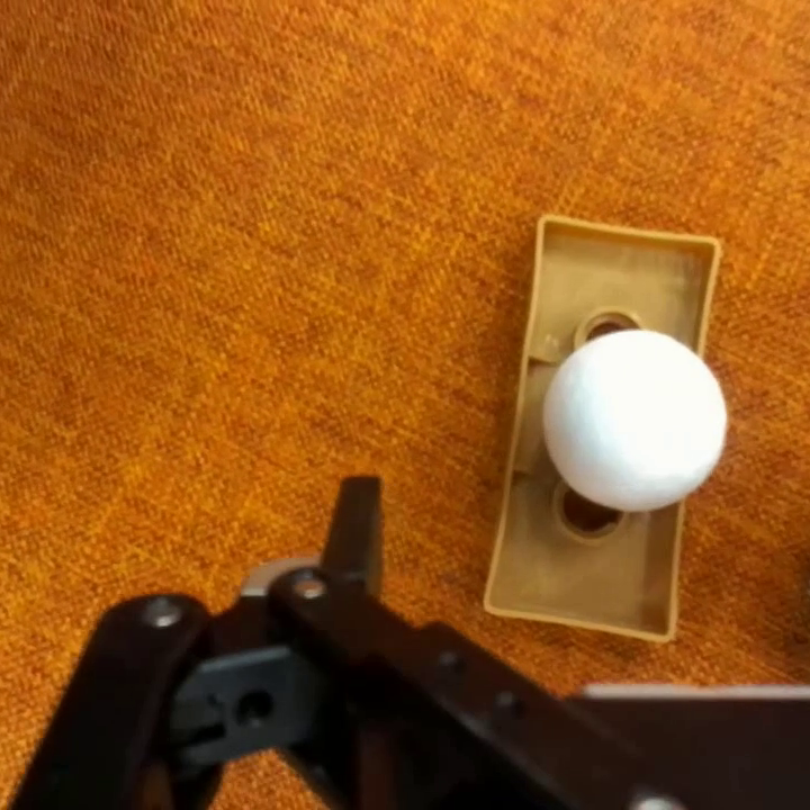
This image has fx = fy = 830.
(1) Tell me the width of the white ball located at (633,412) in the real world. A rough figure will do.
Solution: 4 centimetres
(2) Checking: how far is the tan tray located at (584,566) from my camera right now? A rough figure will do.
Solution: 19 centimetres
